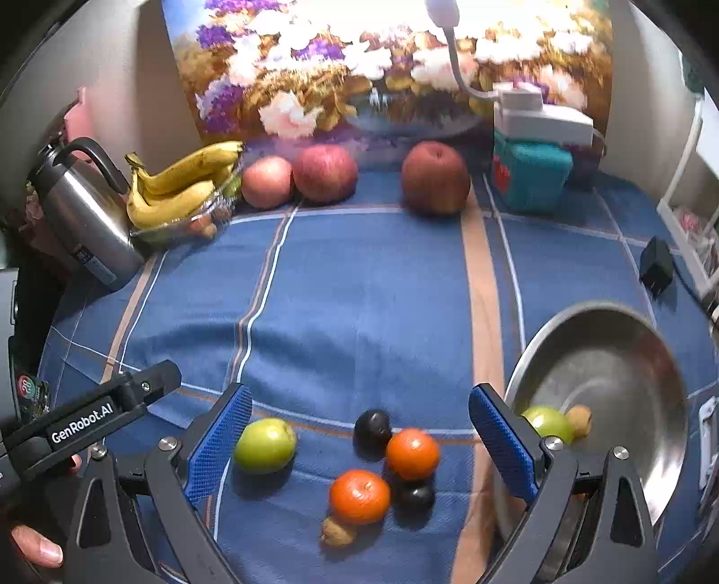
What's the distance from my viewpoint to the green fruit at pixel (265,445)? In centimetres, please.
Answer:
16.2 cm.
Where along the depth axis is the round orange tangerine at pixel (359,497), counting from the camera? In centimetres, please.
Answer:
14.0 cm.
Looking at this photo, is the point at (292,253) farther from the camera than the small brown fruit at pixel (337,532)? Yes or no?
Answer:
Yes.
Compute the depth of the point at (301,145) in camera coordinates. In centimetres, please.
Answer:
32.1 cm.
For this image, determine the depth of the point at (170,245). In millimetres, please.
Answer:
336 mm.
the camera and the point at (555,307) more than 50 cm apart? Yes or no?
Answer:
No.
